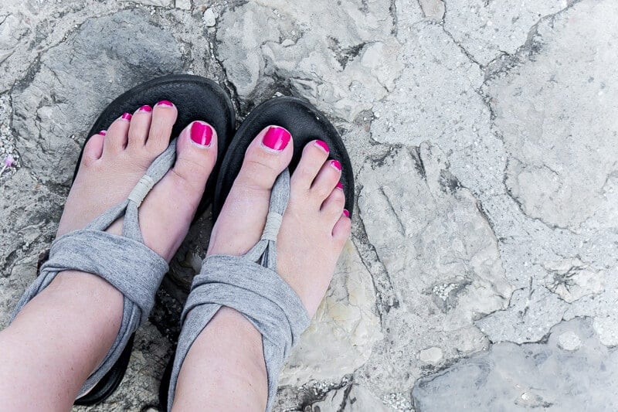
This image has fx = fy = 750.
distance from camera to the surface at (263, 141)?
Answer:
Its depth is about 55.4 cm.
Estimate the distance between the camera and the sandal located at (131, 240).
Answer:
It's about 53.1 cm away.
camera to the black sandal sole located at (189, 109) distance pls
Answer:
It's 56.5 cm away.
